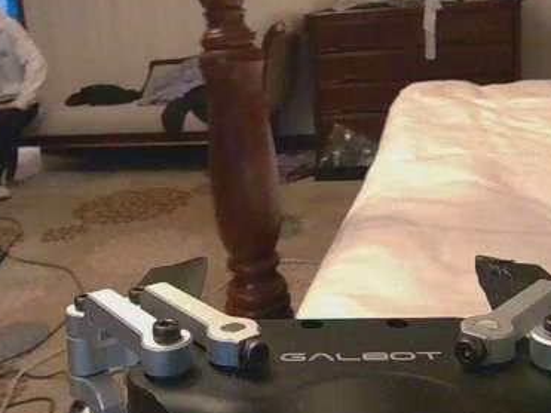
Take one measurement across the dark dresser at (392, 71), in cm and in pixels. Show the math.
Actual span ≈ 113.3 cm
Edges: (315, 79), (519, 60)
Span in pixels = sqrt((519 - 315)^2 + (79 - 60)^2) = 205 px
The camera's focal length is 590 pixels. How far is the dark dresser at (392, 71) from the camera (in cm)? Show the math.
Distance = focal length * actual span / span in pixels = 590 * 113.3 / 205 = 326.1 cm
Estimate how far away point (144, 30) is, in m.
4.088
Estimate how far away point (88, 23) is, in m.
4.161
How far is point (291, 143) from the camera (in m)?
3.994
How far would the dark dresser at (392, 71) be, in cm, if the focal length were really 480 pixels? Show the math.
Distance = focal length * actual span / span in pixels = 480 * 113.3 / 205 = 265.3 cm
